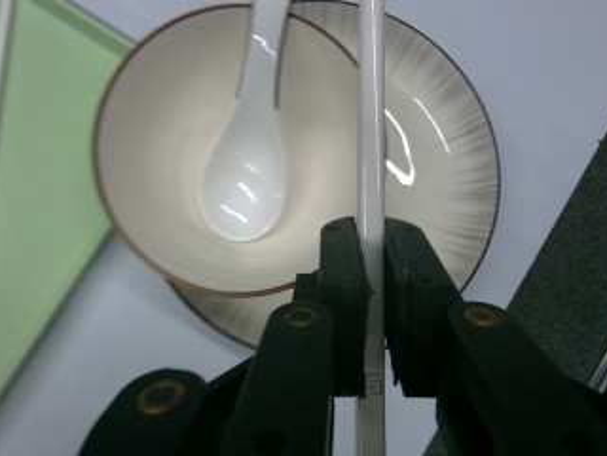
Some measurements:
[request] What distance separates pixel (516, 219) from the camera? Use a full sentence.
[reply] The estimated depth of pixel (516, 219) from the camera is 23.5 cm.
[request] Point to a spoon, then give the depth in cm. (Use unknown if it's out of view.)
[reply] (245, 179), 20.1 cm
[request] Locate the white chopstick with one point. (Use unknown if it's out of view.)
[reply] (370, 114)
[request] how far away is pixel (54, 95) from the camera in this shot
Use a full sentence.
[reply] Relative to the camera, pixel (54, 95) sits at a depth of 23.3 cm.
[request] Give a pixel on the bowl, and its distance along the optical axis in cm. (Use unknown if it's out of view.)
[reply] (217, 122), 19.9 cm
